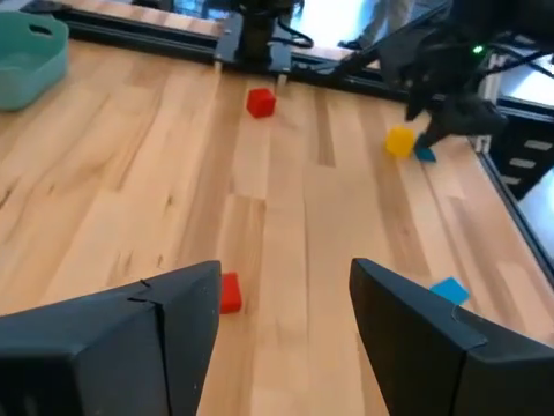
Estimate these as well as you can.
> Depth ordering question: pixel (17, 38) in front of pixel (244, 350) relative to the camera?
nope
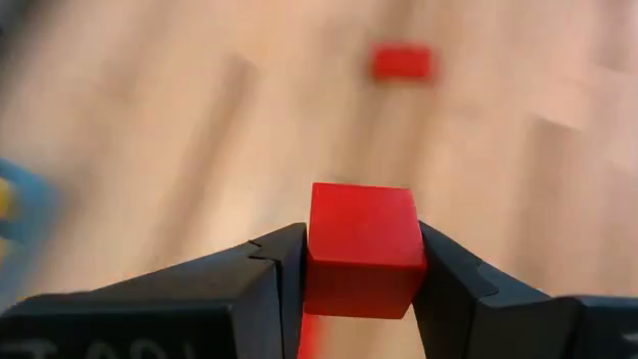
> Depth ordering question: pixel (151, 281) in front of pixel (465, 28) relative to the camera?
yep
